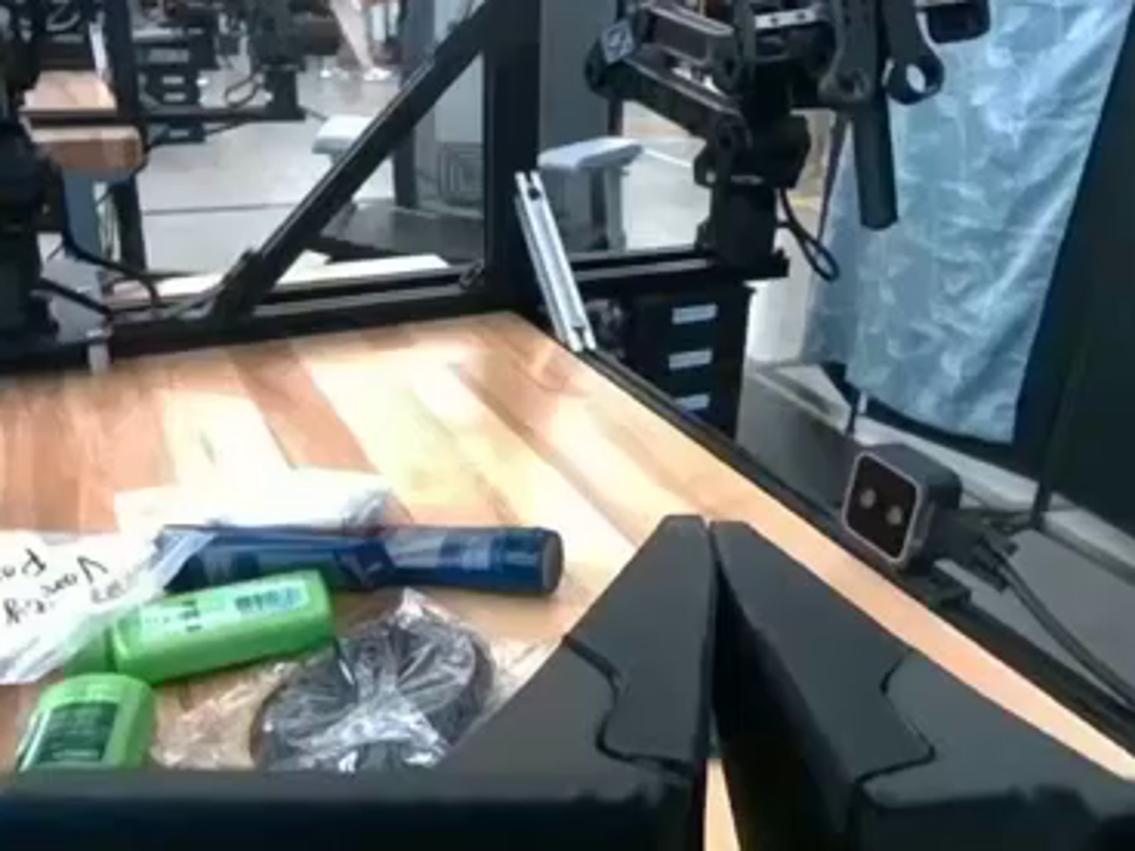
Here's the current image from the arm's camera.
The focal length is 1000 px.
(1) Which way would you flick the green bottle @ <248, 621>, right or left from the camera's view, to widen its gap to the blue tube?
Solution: left
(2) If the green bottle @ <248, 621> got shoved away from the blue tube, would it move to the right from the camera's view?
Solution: no
